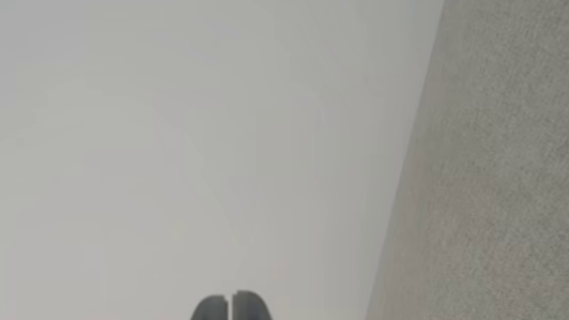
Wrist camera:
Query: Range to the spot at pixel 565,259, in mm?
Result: Approx. 212 millimetres
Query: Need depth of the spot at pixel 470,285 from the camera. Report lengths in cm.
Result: Approx. 28.4 centimetres
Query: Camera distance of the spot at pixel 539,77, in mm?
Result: Approx. 245 millimetres
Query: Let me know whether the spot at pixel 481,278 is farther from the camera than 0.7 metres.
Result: No
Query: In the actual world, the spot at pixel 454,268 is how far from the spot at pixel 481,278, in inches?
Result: Approx. 1.3 inches
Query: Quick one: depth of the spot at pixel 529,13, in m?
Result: Approx. 0.260 metres
